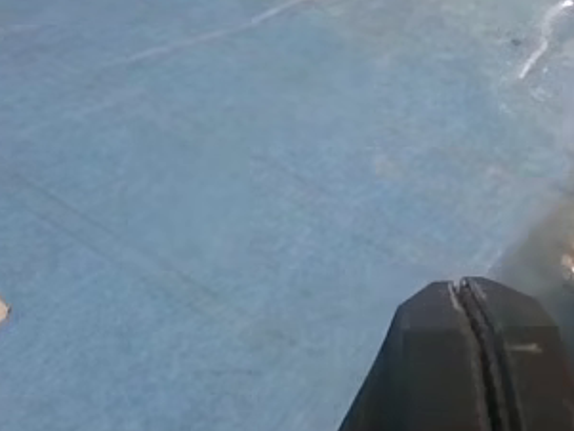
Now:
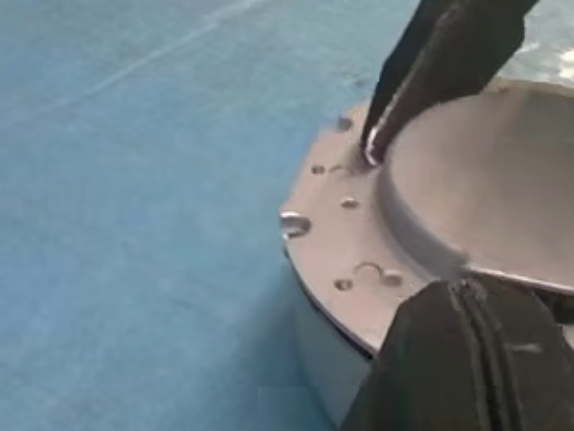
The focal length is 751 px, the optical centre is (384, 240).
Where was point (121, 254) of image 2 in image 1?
[295, 184]
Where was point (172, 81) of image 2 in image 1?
[326, 23]
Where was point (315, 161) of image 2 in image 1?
moved
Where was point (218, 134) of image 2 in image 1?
[378, 79]
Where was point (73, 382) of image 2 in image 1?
[262, 304]
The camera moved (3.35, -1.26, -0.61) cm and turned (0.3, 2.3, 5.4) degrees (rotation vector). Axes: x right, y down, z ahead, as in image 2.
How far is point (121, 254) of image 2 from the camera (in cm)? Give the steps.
Same point in image 1: (295, 184)
Lens distortion: small
With the camera's turn undone = (295, 184) rotated by (-0.3, -2.3, -5.4) degrees = (260, 198)
Shift in x = 260 - 121 = 139 px
Pixels from centre = 260 - 384 = -124 px
Depth = (focal length × move right - pixels from centre × move ahead) / shift = (751 × 3.35 - (-124) × (-0.61)) / 139 = (2515.85 - 75.64) / 139 = 2440.21 / 139 = 17.6 cm
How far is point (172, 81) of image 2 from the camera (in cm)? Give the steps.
Same point in image 1: (326, 23)
Lens distortion: small
With the camera's turn undone = (326, 23) rotated by (-0.3, -2.3, -5.4) degrees = (276, 34)
Shift in x = 276 - 172 = 104 px
Pixels from centre = 276 - 384 = -108 px
Depth = (focal length × move right - pixels from centre × move ahead) / shift = (751 × 3.35 - (-108) × (-0.61)) / 104 = (2515.85 - 65.88) / 104 = 2449.97 / 104 = 23.6 cm
